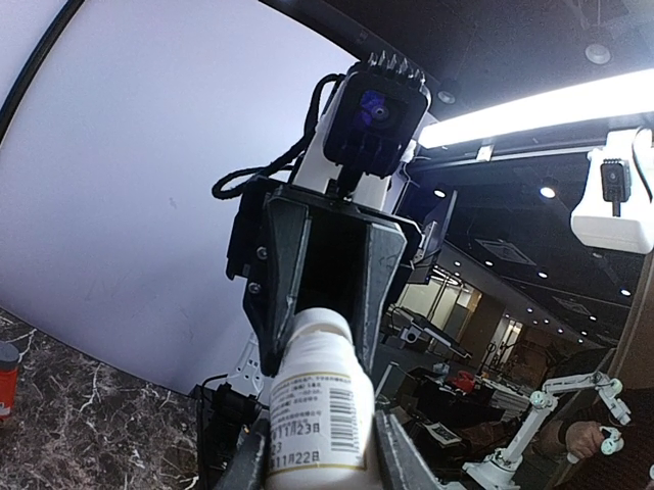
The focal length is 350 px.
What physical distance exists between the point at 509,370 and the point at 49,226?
5440 millimetres

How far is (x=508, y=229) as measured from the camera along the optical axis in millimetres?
4440

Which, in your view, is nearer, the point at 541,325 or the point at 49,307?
the point at 49,307

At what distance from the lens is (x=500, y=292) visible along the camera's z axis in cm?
489.4

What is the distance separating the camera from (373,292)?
0.474 ft

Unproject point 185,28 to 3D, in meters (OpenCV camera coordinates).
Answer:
(-0.321, -0.526, 0.690)

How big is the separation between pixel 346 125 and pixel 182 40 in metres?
0.779

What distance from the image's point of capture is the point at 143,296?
2.412ft

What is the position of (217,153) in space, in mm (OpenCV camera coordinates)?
(-231, -211, 756)

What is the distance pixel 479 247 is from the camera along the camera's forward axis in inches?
201.28

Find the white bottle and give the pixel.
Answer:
(318, 409)

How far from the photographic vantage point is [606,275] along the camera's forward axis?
3505 mm

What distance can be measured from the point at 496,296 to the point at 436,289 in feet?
3.352

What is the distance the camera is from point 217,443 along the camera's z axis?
571mm

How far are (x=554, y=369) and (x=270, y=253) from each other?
306.4cm

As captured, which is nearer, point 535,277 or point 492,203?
point 492,203

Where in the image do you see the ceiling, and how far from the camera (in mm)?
(531, 42), 1975 mm

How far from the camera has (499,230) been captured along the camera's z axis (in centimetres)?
465.0

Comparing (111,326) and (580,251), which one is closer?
(111,326)
